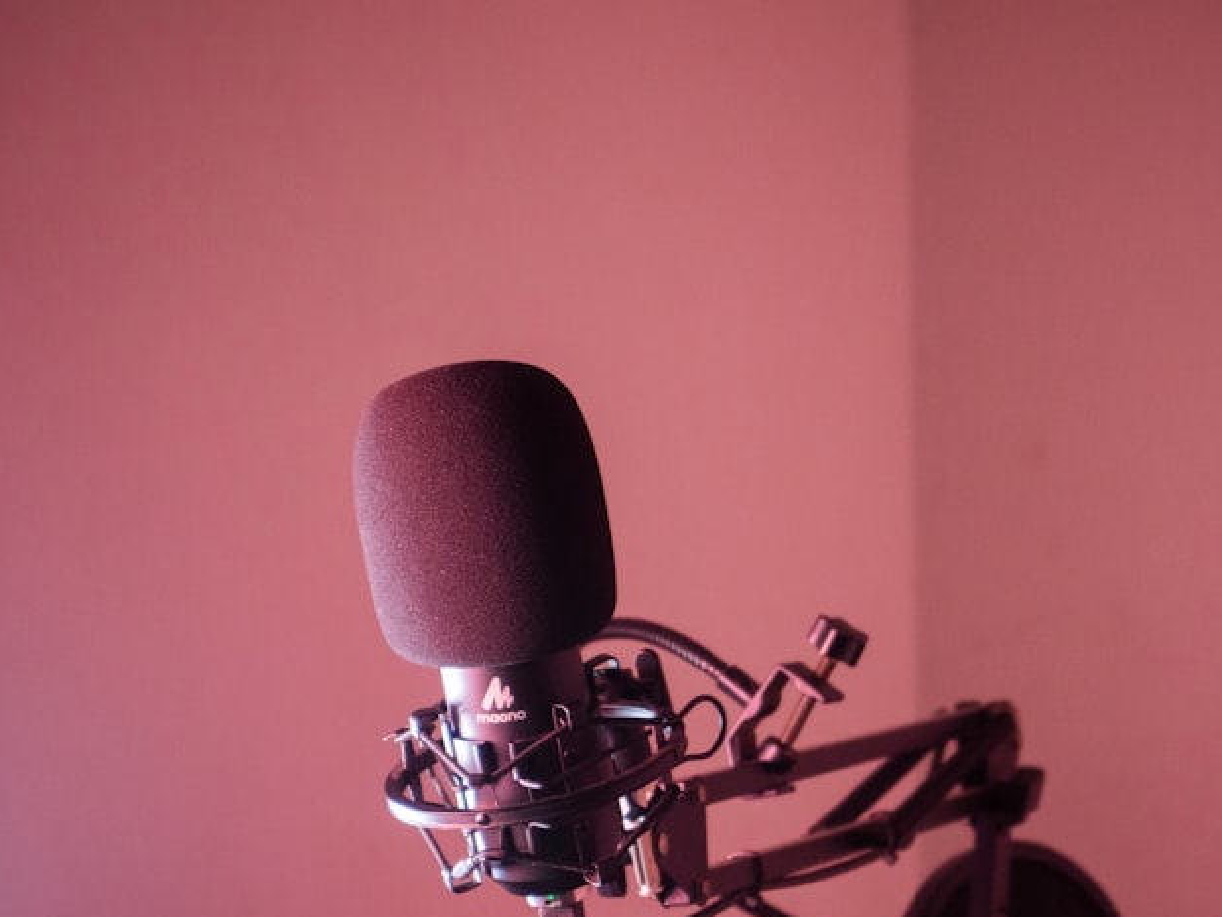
How much further away from here is pixel (495, 156) than the mounting screw at (830, 655)? Answer in a sentence.
The distance from the camera to pixel (495, 156) exceeds that to the mounting screw at (830, 655) by 204 millimeters.
Depth estimate for the foam windscreen, please. Answer in a sentence.
The camera sees the foam windscreen at a depth of 489 millimeters.
What depth does the camera see pixel (136, 448) at? Answer in a sentence.
The estimated depth of pixel (136, 448) from the camera is 712 millimeters.
Depth estimate for the condenser microphone, please. Answer in a sentence.
Relative to the camera, the condenser microphone sits at a depth of 494 millimeters.
What depth does the camera see pixel (180, 211) at? Answer in a sentence.
Relative to the camera, pixel (180, 211) sits at a depth of 713 millimeters.
what depth is pixel (93, 588) at
Answer in a sentence.
In camera coordinates, pixel (93, 588) has a depth of 709 millimeters.
